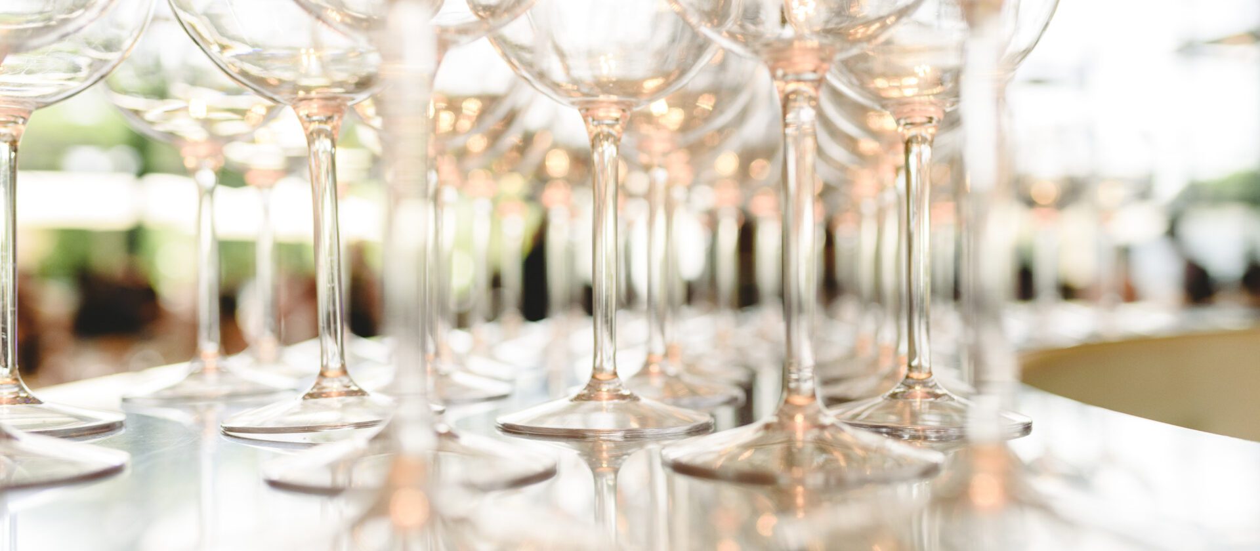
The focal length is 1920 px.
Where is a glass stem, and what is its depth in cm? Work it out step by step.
Location: (799, 234)
Opposite edges: (797, 403), (799, 81)
Span in the image = sqrt((799 - 797)**2 + (403 - 81)**2) = 322 px
Physical span ~ 8.5 cm
Distance from the camera = focal length * physical span / span in the image = 1920 * 8.5 / 322 = 50.7 cm
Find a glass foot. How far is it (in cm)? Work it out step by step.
Location: (383, 450)
Opposite edges: (265, 468), (552, 460)
Span in the image = sqrt((552 - 265)**2 + (468 - 460)**2) = 287 px
Physical span ~ 7.0 cm
Distance from the camera = focal length * physical span / span in the image = 1920 * 7.0 / 287 = 46.8 cm
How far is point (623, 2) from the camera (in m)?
0.552
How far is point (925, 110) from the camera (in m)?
0.604
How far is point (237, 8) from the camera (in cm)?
54.8
